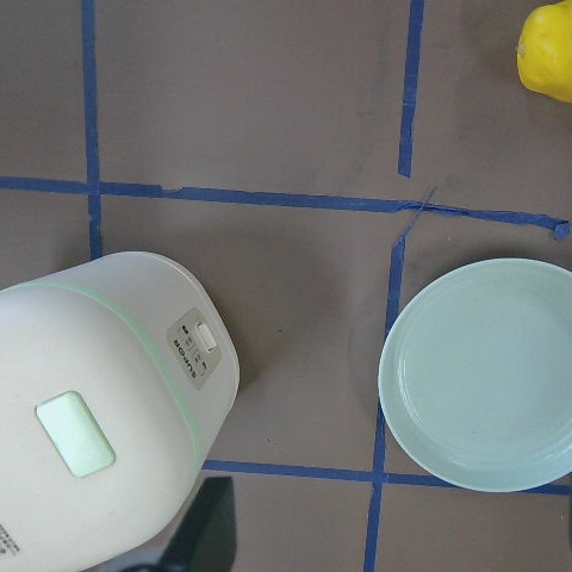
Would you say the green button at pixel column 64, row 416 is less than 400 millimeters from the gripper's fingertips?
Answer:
Yes.
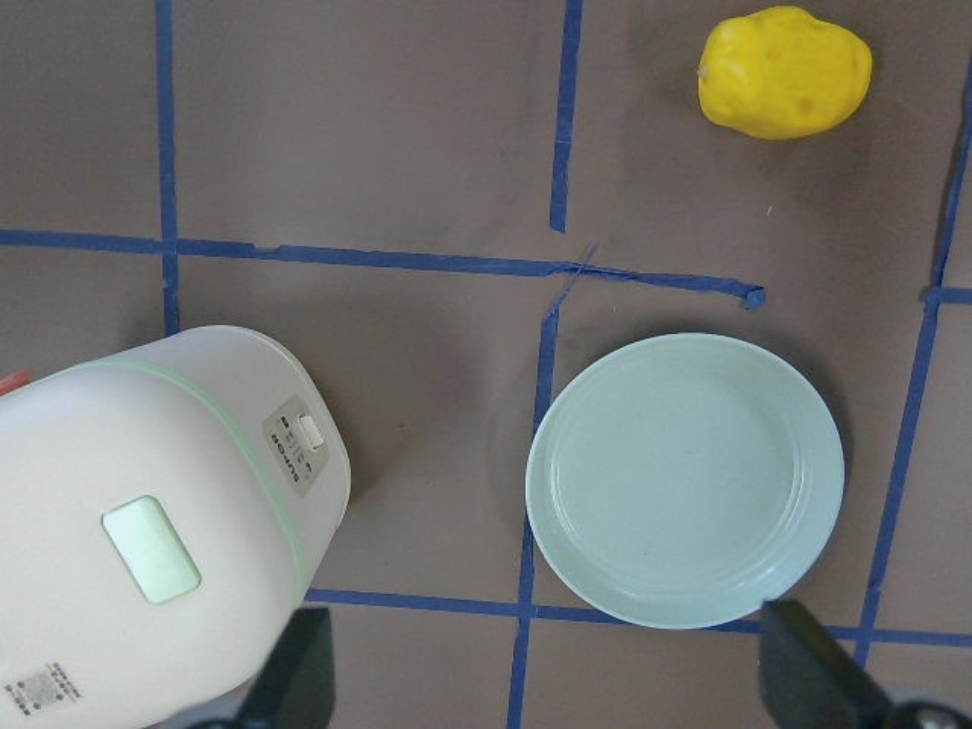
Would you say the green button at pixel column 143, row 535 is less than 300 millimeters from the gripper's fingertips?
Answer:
Yes.
